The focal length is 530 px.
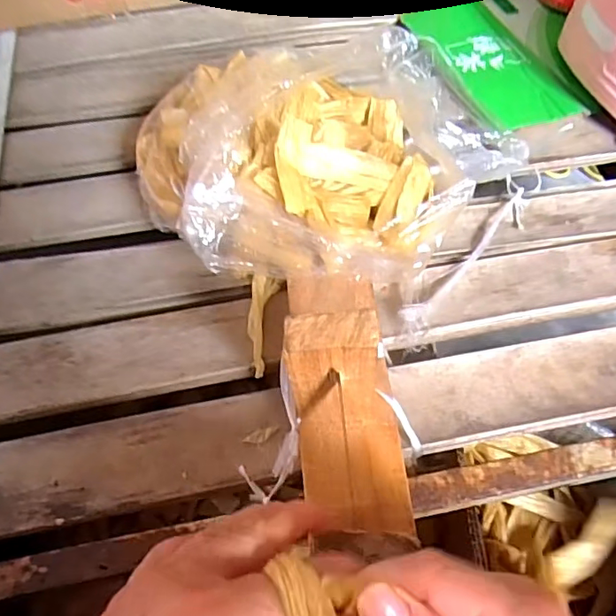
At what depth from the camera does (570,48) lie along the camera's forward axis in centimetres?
49.0

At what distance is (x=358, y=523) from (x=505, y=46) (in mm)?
490

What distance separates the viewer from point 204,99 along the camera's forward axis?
411 mm

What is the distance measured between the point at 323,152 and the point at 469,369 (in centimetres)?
18.5

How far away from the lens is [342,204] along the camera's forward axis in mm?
383

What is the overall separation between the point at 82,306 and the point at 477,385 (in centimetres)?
29.0

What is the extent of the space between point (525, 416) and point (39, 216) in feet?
1.316

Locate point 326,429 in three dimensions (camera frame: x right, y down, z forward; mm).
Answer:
(11, 72, 314)

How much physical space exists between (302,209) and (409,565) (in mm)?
241

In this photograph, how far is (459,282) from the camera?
393 mm

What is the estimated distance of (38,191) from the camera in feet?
1.483

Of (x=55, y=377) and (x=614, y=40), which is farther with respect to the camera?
(x=614, y=40)

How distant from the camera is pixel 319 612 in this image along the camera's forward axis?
18.8 centimetres

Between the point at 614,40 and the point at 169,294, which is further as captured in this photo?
the point at 614,40

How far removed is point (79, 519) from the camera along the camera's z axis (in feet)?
1.030

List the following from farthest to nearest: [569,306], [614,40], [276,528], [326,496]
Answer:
[614,40] > [569,306] > [326,496] > [276,528]

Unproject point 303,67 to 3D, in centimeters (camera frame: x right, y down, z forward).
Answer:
(-0.4, -20.0, 44.0)

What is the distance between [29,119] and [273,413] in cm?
38.0

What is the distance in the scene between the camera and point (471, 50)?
1.722ft

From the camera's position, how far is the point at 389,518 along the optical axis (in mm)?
288

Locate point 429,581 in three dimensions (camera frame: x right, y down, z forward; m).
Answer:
(0.044, 0.099, 0.191)

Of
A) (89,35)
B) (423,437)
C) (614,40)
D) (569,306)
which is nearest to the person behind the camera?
(423,437)
